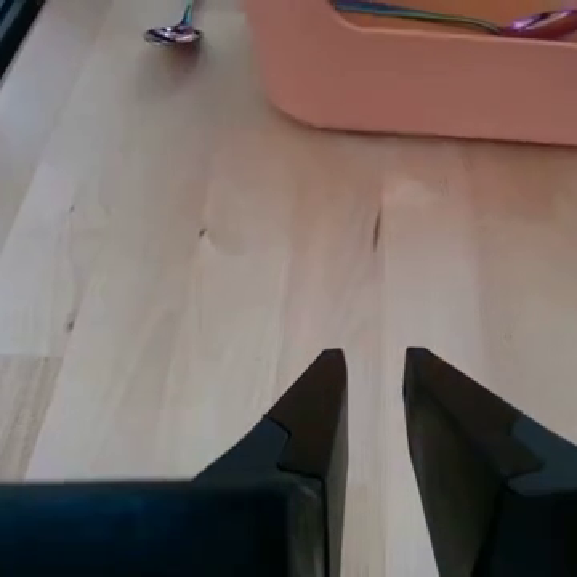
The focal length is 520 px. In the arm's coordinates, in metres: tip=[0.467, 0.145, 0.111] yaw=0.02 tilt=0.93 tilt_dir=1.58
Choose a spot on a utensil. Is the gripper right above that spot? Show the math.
Utensil: at (180, 34)
Where the gripper would land: (340, 489)
Offset right in the picture ≈ -0.097 m
Offset up in the picture ≈ 0.268 m
Picture right, in the arm's axes = (cos(yaw), sin(yaw)) = (cos(0.02), sin(0.02)) = (1.000, 0.020)
Picture up, in the arm's axes = (-sin(yaw), cos(yaw)) = (-0.020, 1.000)
Move = offset right × picture right + offset up × picture up = -0.097 × (1.000, 0.020) + 0.268 × (-0.020, 1.000) = (-0.102, 0.266) m
Goal = tip + move = (0.467, 0.145) + (-0.102, 0.266) = (0.365, 0.411) m
Length of the move = √((-0.102)² + 0.266²) = 0.285 m
Lined up (within 0.02 m)? 0.285 ≥ 0.02, so no
